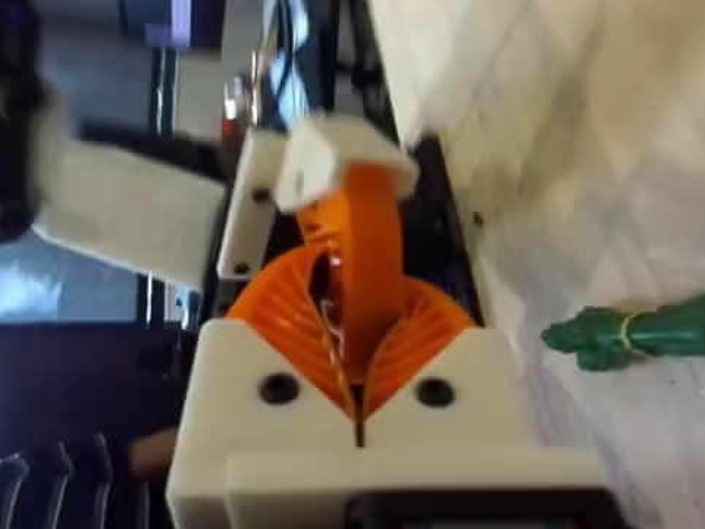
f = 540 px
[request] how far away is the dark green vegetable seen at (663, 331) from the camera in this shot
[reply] 22 cm
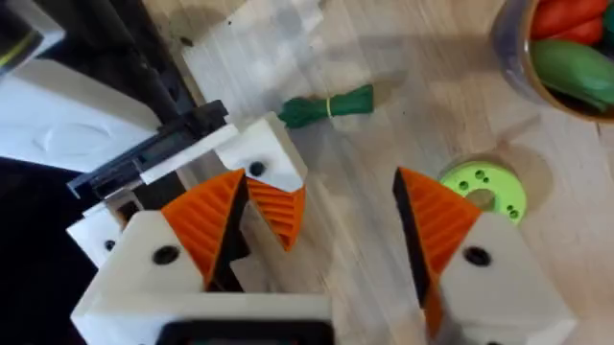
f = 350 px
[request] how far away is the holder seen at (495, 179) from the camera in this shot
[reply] 36 cm
